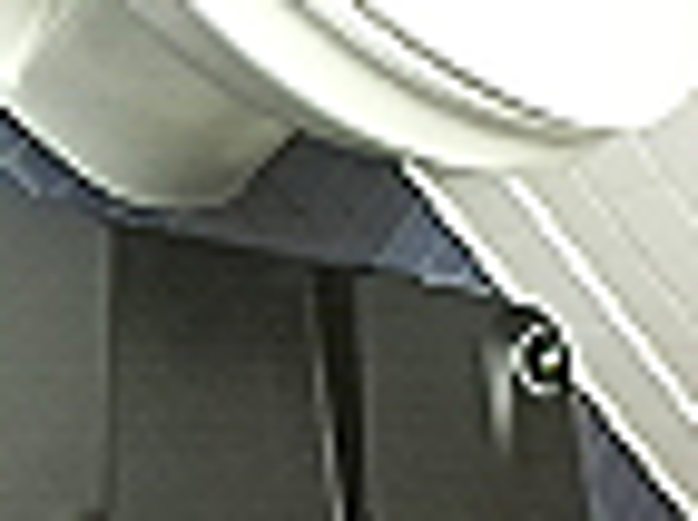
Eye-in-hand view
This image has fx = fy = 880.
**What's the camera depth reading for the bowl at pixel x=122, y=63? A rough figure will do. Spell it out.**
Seventy-nine centimetres

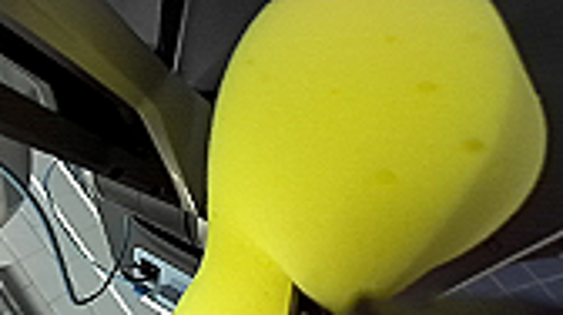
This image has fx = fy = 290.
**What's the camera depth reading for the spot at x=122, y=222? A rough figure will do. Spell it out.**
Forty-three centimetres

